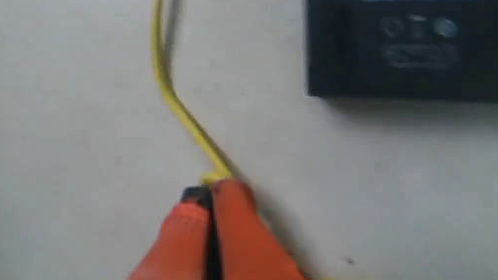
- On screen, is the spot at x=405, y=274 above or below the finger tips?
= below
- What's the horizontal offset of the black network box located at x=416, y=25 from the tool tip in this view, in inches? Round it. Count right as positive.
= 3
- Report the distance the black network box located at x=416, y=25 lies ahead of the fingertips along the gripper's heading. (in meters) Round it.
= 0.08
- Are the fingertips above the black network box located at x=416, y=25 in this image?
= no
